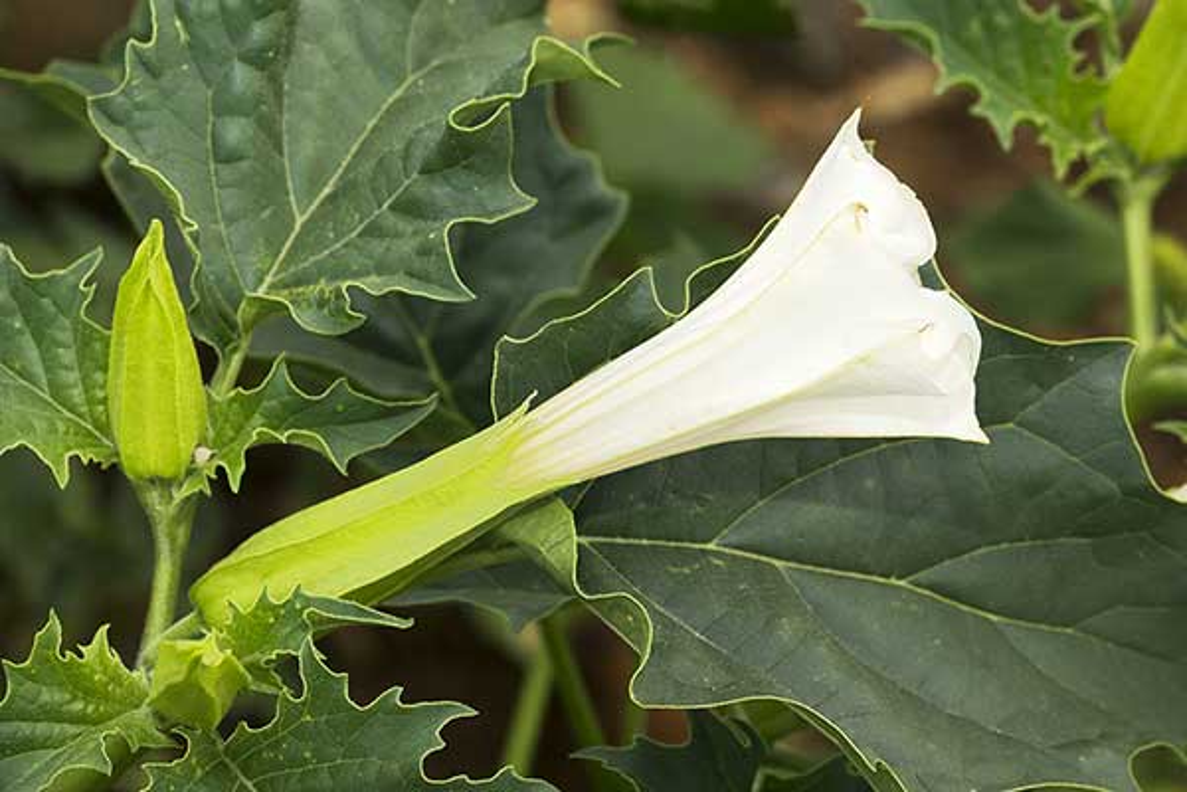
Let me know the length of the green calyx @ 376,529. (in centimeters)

3 centimeters

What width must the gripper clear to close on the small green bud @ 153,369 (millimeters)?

9 millimeters

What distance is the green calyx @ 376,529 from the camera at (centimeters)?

28 centimeters

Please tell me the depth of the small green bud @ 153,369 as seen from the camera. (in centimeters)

29 centimeters

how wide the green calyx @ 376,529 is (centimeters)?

1 centimeter

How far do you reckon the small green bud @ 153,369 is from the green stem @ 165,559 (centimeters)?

2 centimeters

